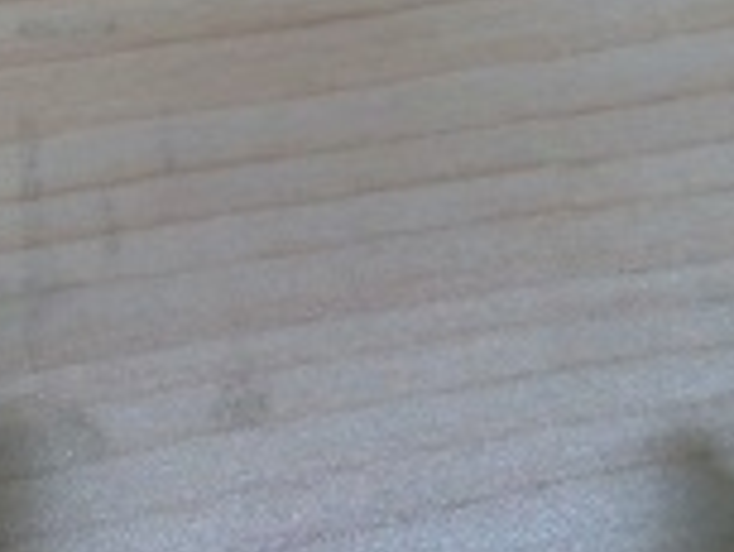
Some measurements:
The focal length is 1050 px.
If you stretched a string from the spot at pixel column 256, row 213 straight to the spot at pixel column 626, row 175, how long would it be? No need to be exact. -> approx. 2 inches
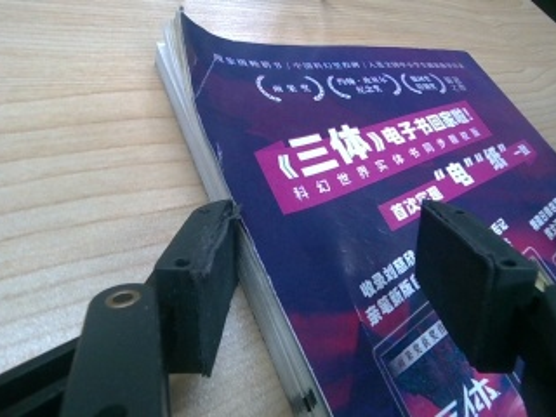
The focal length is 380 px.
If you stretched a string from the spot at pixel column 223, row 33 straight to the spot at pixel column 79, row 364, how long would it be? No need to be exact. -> approx. 6 inches
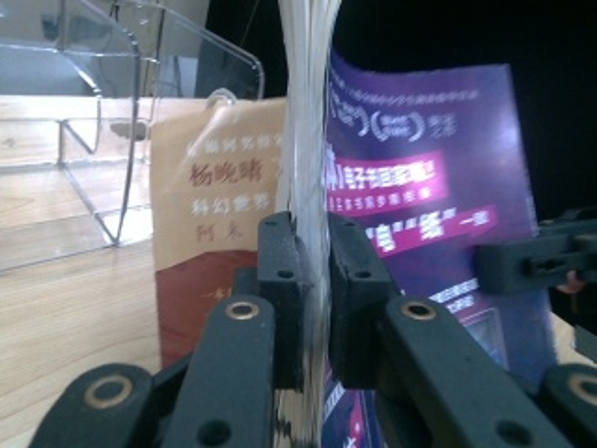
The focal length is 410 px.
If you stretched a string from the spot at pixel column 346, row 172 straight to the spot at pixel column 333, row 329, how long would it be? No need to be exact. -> approx. 4 inches
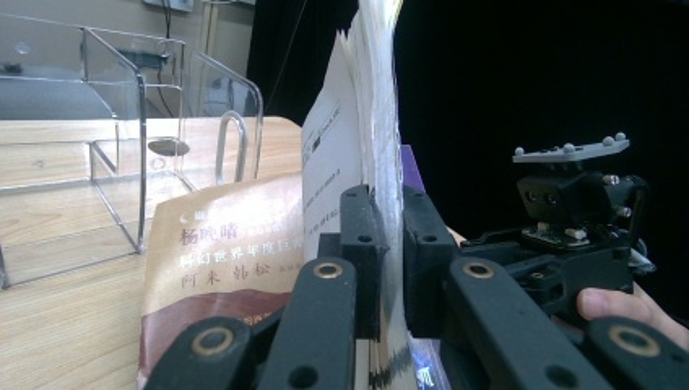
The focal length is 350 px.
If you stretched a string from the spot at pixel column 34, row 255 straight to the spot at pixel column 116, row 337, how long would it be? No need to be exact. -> approx. 4 inches
